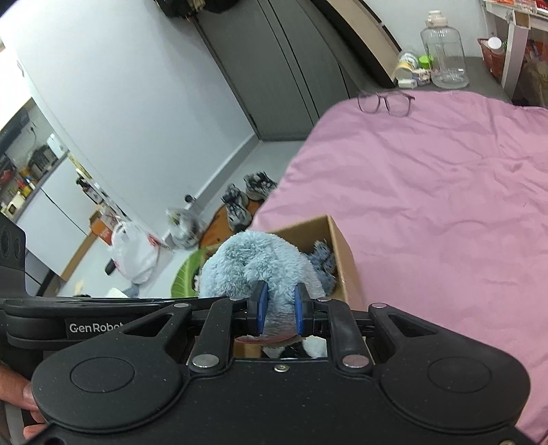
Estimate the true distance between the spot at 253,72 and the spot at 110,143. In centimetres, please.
84.8 cm
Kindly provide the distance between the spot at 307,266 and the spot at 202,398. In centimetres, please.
11.3 cm
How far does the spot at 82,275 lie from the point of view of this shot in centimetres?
160.3 cm
